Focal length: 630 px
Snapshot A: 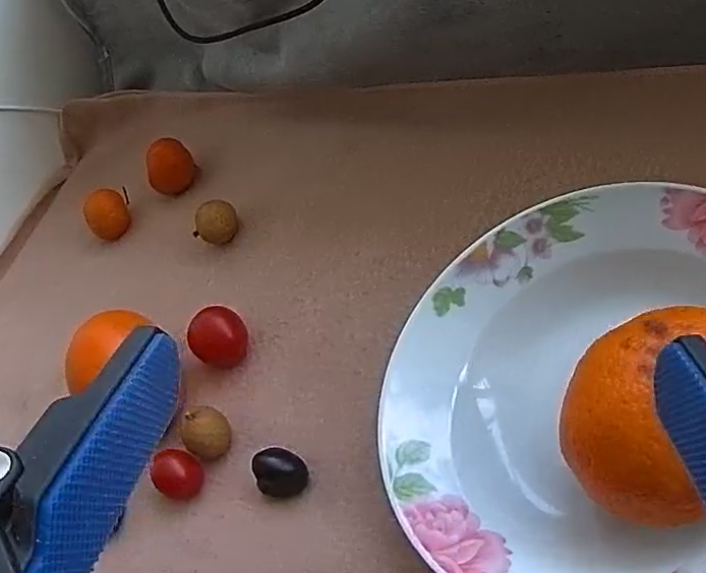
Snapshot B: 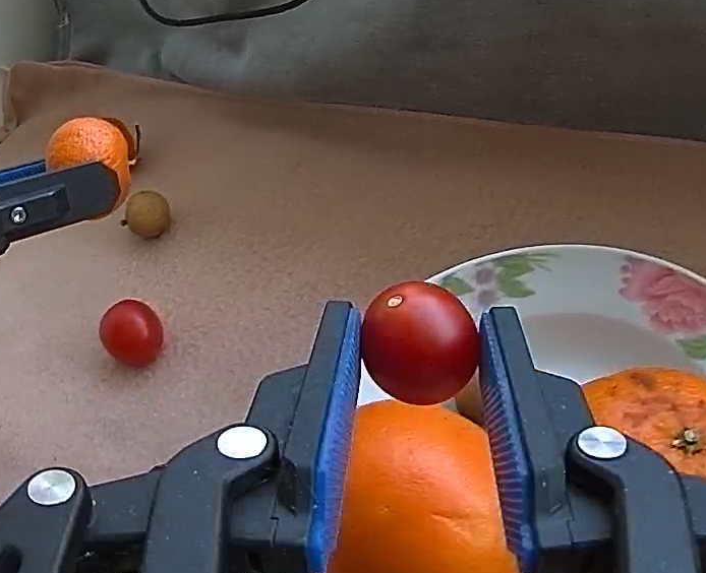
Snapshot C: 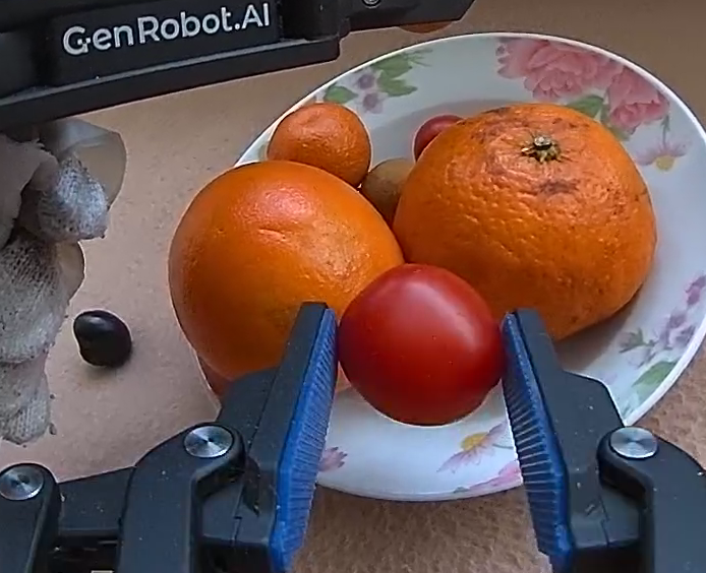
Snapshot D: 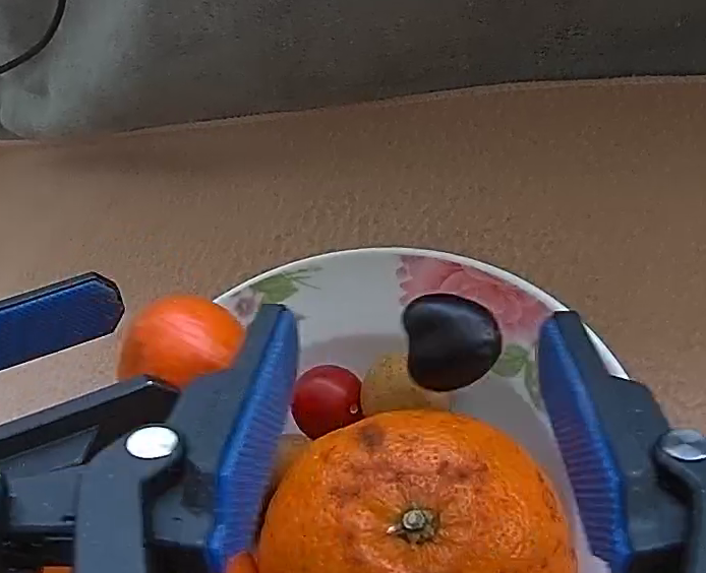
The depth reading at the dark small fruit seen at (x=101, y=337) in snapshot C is 0.242m.
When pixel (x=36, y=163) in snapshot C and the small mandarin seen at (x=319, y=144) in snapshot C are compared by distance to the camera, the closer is pixel (x=36, y=163) in snapshot C.
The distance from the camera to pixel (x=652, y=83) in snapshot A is 0.287m.
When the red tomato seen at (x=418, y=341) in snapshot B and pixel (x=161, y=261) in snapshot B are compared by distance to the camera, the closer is the red tomato seen at (x=418, y=341) in snapshot B.
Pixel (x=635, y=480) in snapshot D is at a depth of 0.075m.
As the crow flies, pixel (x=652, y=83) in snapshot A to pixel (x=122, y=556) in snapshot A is 0.366m.
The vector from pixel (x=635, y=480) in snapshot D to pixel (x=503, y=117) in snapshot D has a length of 0.192m.
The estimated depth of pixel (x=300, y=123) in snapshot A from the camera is 0.420m.
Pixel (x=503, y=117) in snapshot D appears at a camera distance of 0.240m.
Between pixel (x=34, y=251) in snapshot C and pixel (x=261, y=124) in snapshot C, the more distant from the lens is pixel (x=261, y=124) in snapshot C.
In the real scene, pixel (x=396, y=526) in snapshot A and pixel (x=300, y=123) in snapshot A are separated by 0.280m, point to point.
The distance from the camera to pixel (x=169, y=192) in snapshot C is 0.301m.
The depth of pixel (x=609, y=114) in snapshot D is 0.220m.
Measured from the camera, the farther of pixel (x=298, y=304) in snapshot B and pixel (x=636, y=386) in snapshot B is pixel (x=298, y=304) in snapshot B.
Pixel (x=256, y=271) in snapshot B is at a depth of 0.320m.
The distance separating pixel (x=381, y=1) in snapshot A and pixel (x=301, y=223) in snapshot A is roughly 0.135m.
